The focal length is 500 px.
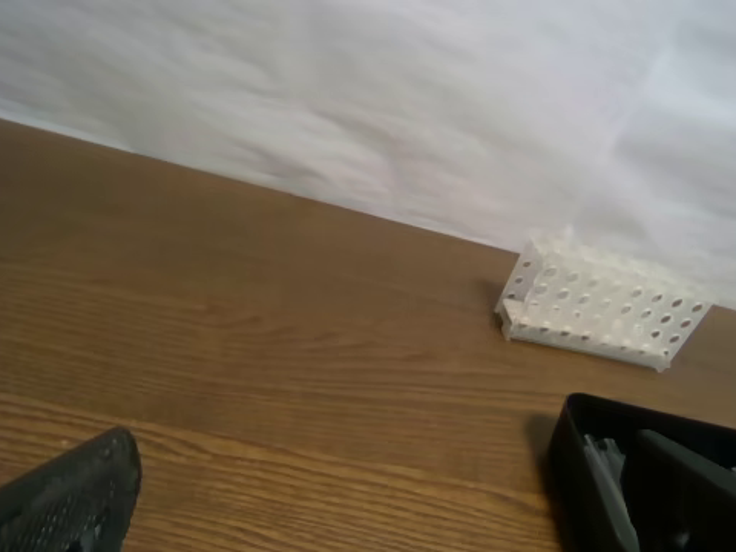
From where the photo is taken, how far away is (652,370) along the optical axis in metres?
0.500

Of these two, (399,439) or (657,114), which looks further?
(657,114)

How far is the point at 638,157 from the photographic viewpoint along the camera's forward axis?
59.5 centimetres

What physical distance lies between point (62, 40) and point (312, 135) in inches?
11.32

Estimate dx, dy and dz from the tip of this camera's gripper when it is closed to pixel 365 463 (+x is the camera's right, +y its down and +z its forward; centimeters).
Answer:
(-0.3, 8.2, 21.4)

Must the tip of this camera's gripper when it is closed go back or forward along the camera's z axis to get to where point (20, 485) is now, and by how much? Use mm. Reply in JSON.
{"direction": "back", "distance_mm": 23}

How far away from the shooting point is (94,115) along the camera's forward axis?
0.588 metres

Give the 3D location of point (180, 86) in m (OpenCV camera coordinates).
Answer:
(-0.214, -0.216, 0.568)

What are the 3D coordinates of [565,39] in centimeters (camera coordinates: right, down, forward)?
(21.3, -25.6, 53.1)

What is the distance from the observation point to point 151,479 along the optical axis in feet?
0.872

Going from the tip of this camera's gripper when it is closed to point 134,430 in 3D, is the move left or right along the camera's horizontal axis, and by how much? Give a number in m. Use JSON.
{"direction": "left", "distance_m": 0.137}

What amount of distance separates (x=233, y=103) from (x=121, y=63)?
12.7cm

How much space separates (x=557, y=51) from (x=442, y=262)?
0.865ft

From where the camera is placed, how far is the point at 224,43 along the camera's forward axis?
54.3 cm

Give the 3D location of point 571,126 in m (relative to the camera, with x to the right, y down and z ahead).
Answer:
(0.239, -0.176, 0.579)

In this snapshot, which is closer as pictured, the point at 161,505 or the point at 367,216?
the point at 161,505

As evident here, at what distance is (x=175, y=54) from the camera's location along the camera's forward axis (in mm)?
550

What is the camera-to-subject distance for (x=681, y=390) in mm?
480

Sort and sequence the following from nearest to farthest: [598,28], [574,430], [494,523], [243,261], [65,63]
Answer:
1. [494,523]
2. [574,430]
3. [243,261]
4. [598,28]
5. [65,63]

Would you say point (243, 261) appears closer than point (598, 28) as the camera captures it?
Yes

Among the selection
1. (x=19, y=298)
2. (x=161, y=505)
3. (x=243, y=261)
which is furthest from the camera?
(x=243, y=261)

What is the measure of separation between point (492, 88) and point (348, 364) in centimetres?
36.5

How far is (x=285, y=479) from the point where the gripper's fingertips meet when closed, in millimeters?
213

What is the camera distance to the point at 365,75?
55.6 cm

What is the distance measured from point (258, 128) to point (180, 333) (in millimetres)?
312

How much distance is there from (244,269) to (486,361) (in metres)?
0.234

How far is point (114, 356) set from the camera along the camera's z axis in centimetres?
33.1
